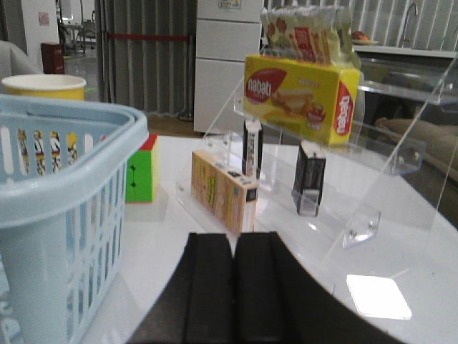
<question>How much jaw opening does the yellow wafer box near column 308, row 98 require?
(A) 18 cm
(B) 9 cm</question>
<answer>(B)</answer>
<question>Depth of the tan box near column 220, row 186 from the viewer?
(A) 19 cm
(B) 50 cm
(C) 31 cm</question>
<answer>(B)</answer>
